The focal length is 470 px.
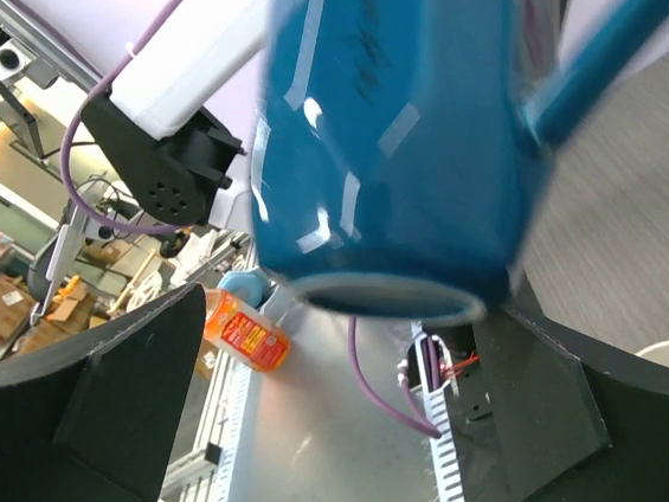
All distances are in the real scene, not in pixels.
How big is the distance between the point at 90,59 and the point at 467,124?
753 millimetres

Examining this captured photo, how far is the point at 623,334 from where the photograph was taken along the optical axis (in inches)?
16.34

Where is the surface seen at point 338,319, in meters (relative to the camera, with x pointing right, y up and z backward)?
(0.006, -0.110, -0.753)

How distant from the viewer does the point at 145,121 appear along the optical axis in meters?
0.35

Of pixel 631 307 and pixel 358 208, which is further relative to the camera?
pixel 631 307

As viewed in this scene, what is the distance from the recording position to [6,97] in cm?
64.1

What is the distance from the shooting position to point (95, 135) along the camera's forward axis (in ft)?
1.19

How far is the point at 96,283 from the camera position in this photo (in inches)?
168.76

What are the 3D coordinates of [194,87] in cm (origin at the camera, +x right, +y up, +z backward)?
(-10.1, 11.9, -33.5)

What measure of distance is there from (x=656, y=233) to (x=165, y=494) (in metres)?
0.80

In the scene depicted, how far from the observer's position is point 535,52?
99 millimetres

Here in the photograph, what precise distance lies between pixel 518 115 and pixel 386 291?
0.04 metres

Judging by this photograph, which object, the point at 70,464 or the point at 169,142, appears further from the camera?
the point at 169,142

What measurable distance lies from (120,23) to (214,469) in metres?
0.67

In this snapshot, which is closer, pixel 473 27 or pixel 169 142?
pixel 473 27

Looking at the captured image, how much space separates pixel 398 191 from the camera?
3.28 inches

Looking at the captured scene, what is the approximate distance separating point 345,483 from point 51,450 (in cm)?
52.1

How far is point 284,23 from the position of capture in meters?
0.10

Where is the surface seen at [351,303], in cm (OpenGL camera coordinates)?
(0.4, -1.2, -10.9)

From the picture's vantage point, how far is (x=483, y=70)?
86 mm

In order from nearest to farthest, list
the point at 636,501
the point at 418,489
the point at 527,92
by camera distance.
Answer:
1. the point at 636,501
2. the point at 527,92
3. the point at 418,489

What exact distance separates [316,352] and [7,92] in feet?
1.89

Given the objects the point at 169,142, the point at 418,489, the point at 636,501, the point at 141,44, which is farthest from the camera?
the point at 418,489
